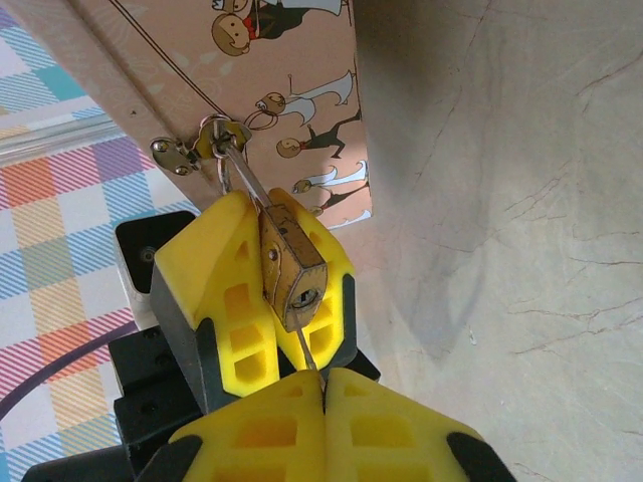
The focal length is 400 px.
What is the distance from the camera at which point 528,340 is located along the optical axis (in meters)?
0.166

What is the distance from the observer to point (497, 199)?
0.157 meters

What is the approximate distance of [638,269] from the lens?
10.8 cm

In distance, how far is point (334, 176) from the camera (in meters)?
0.198

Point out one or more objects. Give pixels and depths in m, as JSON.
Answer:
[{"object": "small brass padlock", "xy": [291, 266], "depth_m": 0.104}, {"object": "thin grey key", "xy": [307, 351], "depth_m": 0.130}]

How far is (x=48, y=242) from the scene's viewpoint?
0.766 metres

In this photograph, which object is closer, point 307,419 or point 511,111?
point 307,419

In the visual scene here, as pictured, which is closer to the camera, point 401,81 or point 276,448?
point 276,448

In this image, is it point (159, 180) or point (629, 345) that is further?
point (159, 180)

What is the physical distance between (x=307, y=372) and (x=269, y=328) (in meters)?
0.038

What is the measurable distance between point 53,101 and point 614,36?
877 mm

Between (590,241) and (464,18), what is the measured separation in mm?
89

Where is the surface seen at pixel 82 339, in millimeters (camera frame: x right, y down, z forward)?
(-437, 182, 732)

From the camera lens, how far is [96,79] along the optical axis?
0.115 m

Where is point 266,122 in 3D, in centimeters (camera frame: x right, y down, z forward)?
(-1.9, -4.7, 15.3)

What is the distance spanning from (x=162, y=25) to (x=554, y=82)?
0.374 feet

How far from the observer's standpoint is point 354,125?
0.559 feet

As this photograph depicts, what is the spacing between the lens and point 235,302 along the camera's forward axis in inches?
4.56
